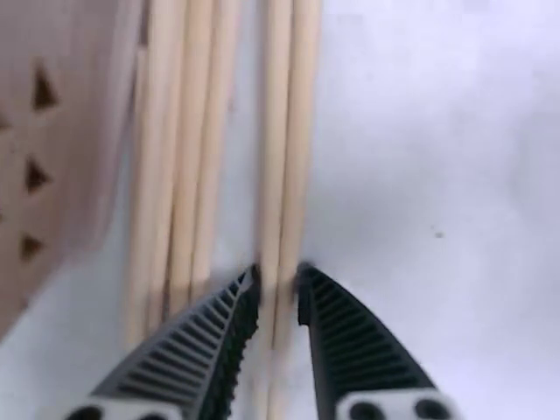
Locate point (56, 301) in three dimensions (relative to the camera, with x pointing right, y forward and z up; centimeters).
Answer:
(-6.9, 12.8, -3.1)

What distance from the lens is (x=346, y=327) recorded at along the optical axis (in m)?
0.102

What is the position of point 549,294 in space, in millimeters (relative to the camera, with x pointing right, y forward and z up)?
(93, 133, -30)

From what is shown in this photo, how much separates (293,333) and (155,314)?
0.154 feet

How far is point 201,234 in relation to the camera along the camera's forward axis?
0.412 ft

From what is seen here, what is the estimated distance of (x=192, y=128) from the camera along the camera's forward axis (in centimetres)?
10.9

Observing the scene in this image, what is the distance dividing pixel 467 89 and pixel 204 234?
0.279 feet

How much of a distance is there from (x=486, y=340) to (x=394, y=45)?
10.7 centimetres

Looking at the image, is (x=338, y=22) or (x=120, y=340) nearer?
(x=338, y=22)

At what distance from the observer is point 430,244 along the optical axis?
0.123 m

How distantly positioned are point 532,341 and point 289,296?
0.091 metres

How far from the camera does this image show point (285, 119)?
0.111m

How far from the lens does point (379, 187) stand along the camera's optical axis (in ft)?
0.379

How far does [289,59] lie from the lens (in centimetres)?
10.5

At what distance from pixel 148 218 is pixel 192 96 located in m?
0.038

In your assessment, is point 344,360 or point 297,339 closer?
point 344,360

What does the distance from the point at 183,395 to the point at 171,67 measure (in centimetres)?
7.8

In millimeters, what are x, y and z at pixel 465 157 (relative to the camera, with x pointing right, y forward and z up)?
(54, 111, 13)

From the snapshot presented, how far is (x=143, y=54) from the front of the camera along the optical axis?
0.341ft

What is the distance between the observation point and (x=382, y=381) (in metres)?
0.086
